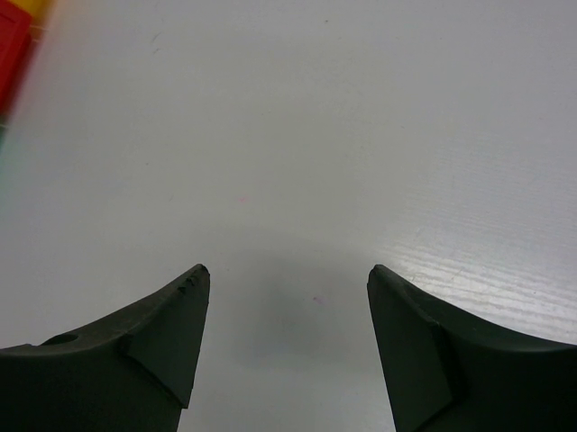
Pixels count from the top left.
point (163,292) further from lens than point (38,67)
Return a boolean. false
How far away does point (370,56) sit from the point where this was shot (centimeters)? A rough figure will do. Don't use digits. thirty centimetres
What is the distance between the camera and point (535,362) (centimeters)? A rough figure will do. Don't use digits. five centimetres
